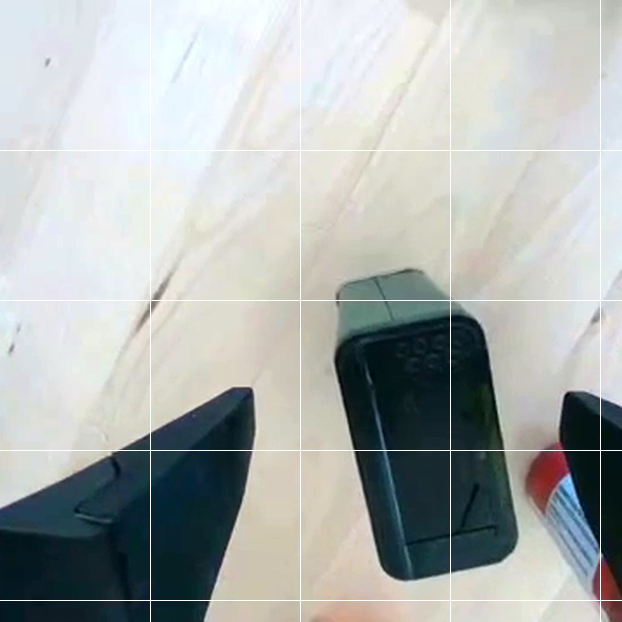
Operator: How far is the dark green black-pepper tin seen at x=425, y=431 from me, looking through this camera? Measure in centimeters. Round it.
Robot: Looks like 12 centimeters.
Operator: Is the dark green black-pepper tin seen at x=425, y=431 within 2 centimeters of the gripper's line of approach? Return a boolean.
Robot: True
